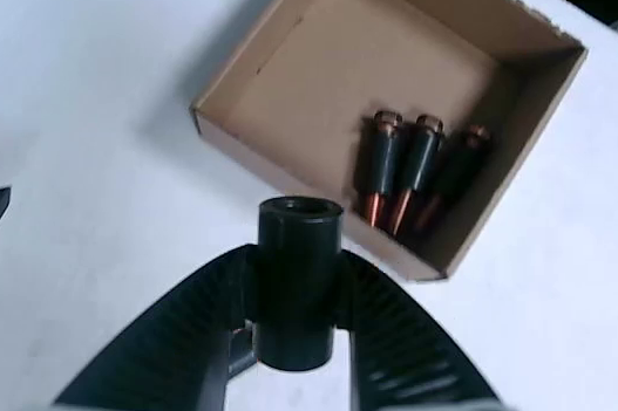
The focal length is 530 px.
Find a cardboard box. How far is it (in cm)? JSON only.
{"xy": [328, 49], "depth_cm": 32.5}
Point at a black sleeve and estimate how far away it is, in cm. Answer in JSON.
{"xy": [299, 224], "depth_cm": 11.7}
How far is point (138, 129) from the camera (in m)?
0.305
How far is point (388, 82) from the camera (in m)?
0.325
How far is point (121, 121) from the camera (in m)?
0.305
